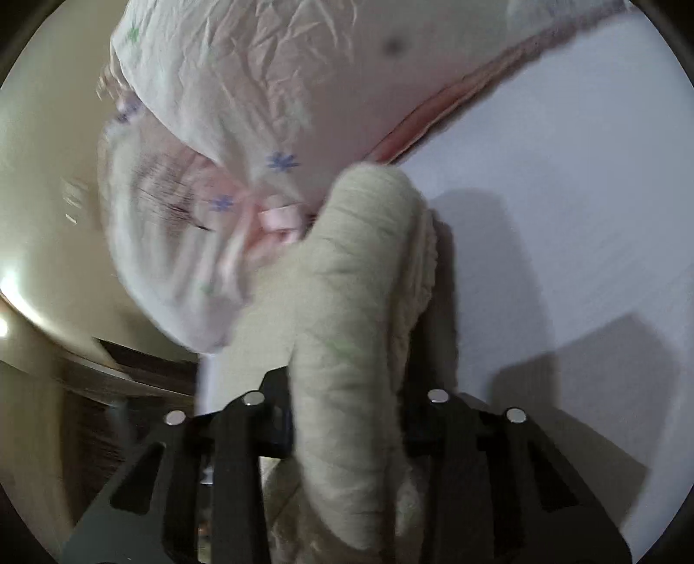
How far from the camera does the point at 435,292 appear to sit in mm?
130

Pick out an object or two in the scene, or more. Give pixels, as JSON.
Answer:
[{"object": "cream wall", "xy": [39, 173]}]

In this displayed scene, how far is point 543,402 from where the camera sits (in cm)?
7.3

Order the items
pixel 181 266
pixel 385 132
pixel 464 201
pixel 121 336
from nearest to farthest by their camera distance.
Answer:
pixel 464 201 < pixel 385 132 < pixel 181 266 < pixel 121 336

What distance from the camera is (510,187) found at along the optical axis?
10.3 centimetres

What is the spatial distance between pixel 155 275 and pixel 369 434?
389 mm

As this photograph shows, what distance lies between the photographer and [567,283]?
3.00 inches

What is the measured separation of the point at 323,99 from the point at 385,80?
3.9 cm

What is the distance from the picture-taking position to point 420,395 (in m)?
0.083

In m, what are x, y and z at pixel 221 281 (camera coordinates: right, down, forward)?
(-0.160, -0.004, 0.319)

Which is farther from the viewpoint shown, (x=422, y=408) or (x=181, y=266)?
(x=181, y=266)

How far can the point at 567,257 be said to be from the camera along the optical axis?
7.8cm

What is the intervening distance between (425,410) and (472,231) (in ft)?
0.285

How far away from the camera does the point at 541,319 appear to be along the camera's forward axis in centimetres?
8.3

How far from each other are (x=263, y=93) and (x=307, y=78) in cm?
3.0

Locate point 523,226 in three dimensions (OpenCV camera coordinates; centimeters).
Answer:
(7.8, -2.5, 9.6)

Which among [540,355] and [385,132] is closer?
[540,355]

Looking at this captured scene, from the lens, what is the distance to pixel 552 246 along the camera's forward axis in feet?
0.274
